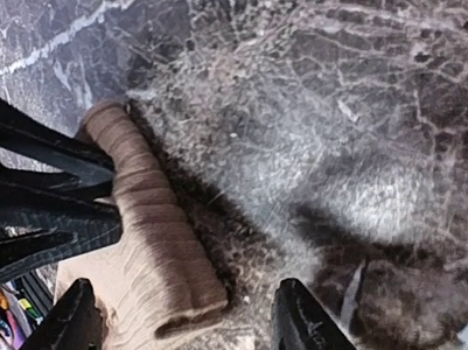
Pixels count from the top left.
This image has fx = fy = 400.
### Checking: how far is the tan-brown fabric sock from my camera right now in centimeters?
10.2

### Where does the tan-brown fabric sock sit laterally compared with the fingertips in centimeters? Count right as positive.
-0.7

